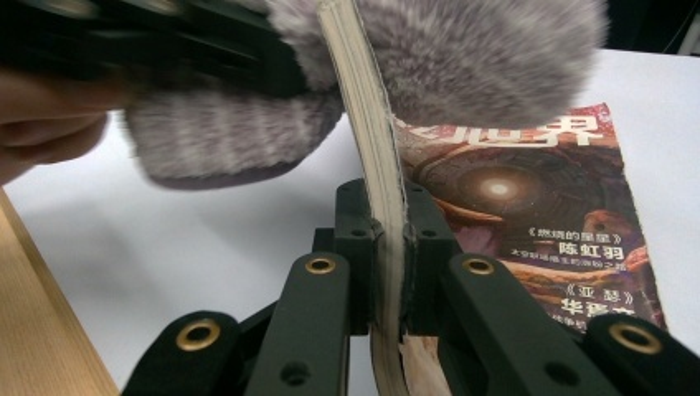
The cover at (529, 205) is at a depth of 20 cm.
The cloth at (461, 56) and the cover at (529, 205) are 12 cm apart.
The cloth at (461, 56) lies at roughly 11 cm from the camera.
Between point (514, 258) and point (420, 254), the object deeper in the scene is point (514, 258).
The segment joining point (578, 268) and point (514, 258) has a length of 3 cm.
